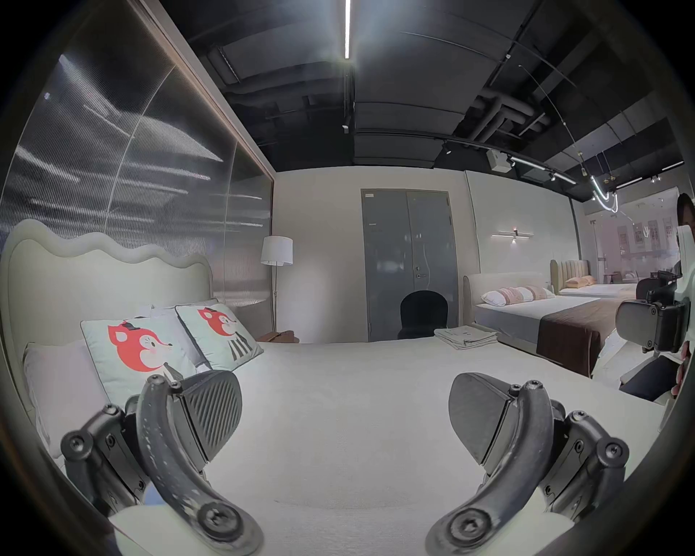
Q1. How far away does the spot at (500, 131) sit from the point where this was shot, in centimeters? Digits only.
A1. 261

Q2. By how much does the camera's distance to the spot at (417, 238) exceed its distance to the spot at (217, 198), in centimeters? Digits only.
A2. 138

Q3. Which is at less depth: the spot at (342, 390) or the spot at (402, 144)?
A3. spot at (342, 390)

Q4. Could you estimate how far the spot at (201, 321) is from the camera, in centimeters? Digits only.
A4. 82

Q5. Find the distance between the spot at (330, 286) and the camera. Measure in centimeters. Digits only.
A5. 291

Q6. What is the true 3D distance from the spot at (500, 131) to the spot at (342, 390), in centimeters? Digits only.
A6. 487

